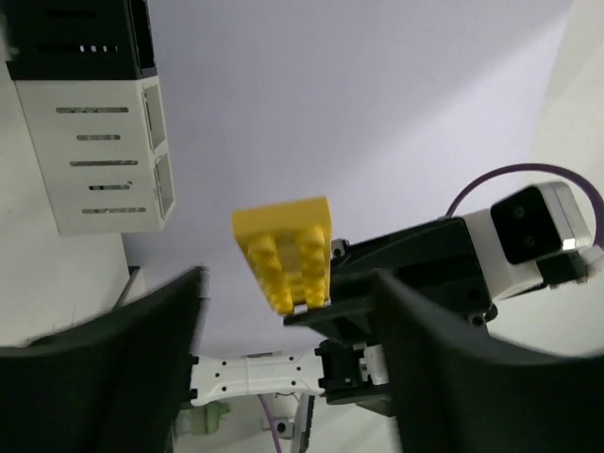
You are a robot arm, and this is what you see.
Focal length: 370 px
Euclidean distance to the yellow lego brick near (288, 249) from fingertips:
0.028 m.
